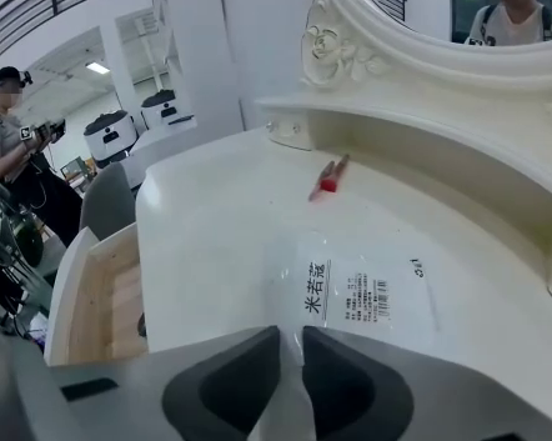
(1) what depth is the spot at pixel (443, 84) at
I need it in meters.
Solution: Around 0.166 meters.
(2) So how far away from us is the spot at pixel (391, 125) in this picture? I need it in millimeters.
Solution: Around 260 millimeters.
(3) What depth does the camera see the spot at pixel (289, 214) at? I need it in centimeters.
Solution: Around 20.1 centimeters.
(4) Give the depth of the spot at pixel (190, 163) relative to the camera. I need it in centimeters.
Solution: Around 40.2 centimeters.
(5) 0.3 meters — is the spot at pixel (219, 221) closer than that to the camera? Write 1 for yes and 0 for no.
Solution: 1
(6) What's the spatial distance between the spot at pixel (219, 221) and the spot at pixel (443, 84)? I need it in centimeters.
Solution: Around 33.9 centimeters.
